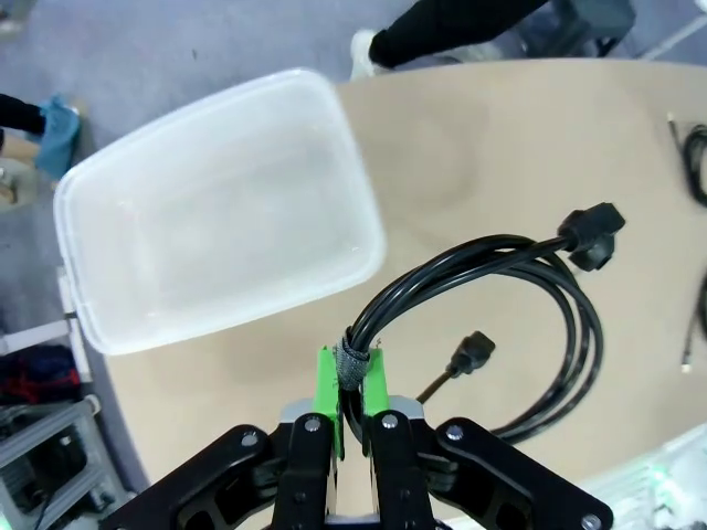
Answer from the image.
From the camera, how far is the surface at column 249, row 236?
About 455 millimeters.
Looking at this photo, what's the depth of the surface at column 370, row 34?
About 1147 millimeters.
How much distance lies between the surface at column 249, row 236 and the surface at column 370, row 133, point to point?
About 186 millimeters.
